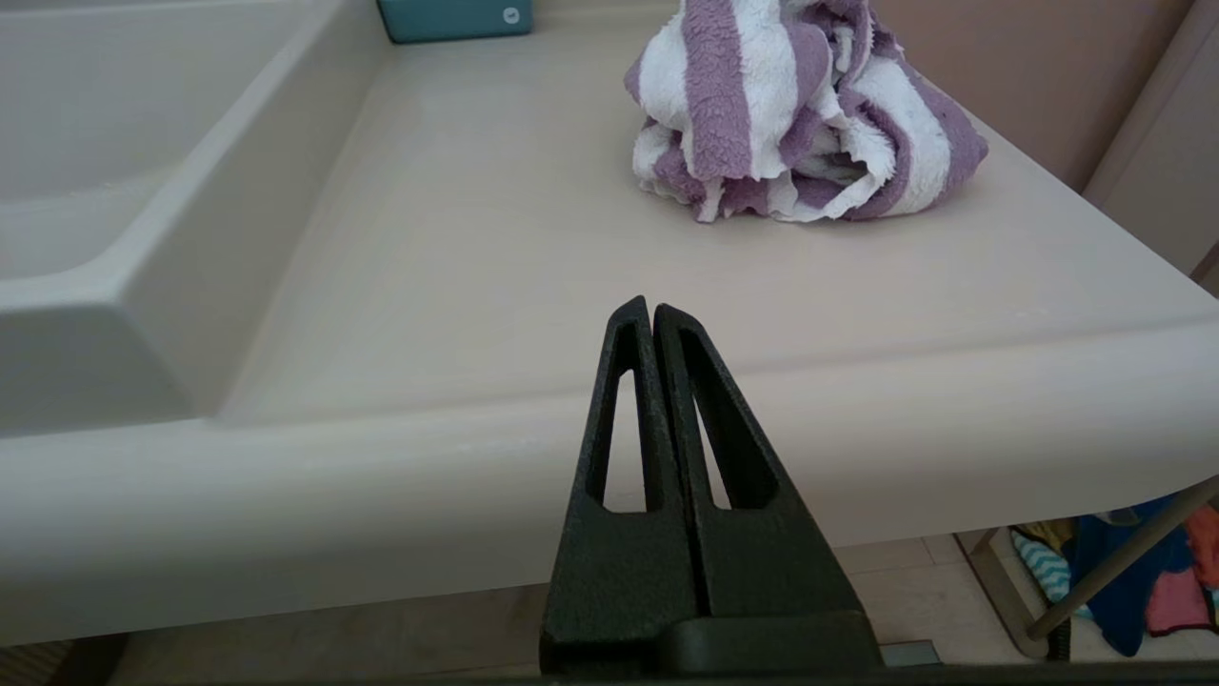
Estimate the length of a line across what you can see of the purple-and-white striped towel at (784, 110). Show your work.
True span: about 13.7 cm
Edges: (645, 110), (962, 110)
Apparent span = 962 - 645 = 317 px
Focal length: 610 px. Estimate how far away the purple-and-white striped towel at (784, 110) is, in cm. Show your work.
Depth = focal length * true span / apparent span = 610 * 13.7 / 317 = 26.4 cm
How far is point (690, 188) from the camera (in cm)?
25.7
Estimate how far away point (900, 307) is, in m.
0.228
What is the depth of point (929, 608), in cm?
89.3
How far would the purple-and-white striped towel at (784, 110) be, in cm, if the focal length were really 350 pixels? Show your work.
Depth = focal length * true span / apparent span = 350 * 13.7 / 317 = 15.1 cm
